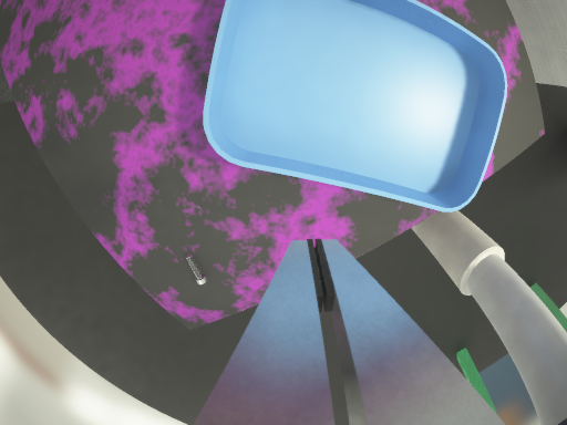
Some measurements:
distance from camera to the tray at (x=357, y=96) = 18.9 centimeters.
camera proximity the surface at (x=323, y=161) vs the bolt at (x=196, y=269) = The surface at (x=323, y=161).
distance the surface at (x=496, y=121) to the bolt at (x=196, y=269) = 35.7 centimeters.
